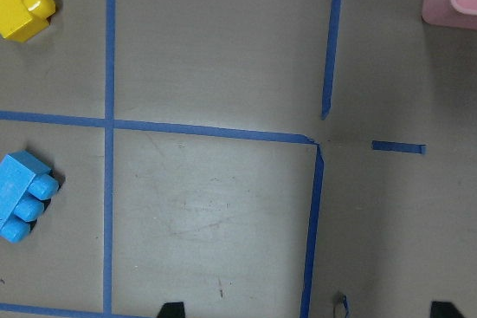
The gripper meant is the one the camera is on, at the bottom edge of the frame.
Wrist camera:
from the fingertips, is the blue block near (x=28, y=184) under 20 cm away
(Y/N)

N

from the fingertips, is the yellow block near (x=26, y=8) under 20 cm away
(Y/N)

N

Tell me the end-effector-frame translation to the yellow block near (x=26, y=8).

27.0 cm left, 18.5 cm up, 26.3 cm forward

